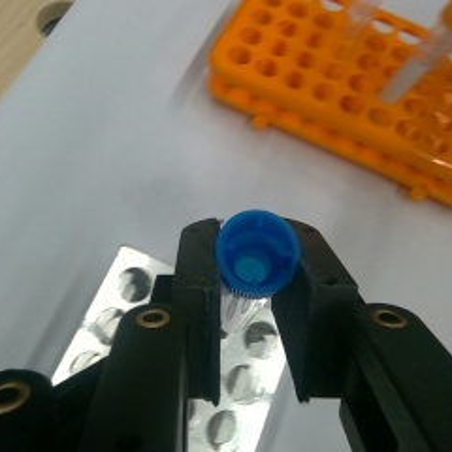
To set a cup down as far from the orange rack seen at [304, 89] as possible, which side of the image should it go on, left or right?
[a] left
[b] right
a
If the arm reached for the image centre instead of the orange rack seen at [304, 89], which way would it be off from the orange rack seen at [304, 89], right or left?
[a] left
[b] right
a
